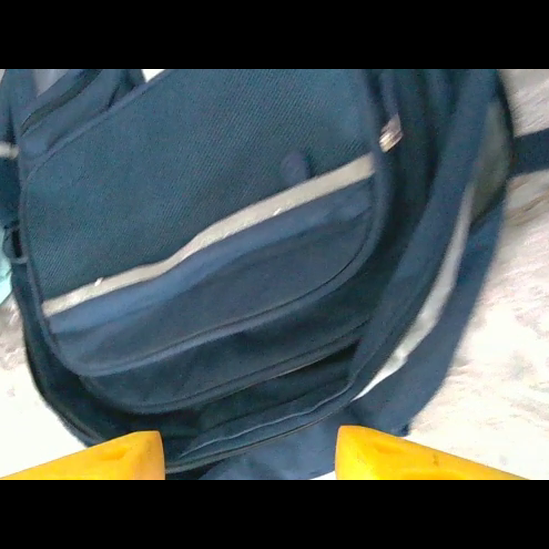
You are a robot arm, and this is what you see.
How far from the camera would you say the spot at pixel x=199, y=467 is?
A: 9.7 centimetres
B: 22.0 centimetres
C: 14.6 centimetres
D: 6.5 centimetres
B: 22.0 centimetres
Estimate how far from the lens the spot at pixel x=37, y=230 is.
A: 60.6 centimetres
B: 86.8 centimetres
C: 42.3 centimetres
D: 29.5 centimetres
D: 29.5 centimetres
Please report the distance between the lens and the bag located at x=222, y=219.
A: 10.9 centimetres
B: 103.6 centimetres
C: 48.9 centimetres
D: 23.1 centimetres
D: 23.1 centimetres
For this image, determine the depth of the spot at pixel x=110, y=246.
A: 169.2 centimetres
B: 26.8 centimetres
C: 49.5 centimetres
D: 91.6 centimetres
B: 26.8 centimetres
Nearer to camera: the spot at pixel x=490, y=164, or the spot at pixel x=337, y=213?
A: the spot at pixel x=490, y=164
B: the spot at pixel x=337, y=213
B: the spot at pixel x=337, y=213
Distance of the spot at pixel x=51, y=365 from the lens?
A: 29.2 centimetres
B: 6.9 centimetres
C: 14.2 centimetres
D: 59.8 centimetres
A: 29.2 centimetres
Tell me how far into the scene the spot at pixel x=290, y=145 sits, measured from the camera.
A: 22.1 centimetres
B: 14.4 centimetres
A: 22.1 centimetres
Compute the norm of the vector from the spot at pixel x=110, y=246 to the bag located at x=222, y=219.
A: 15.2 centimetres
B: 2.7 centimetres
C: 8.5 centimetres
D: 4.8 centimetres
C: 8.5 centimetres
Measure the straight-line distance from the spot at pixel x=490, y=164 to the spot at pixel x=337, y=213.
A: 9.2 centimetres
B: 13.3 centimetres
A: 9.2 centimetres
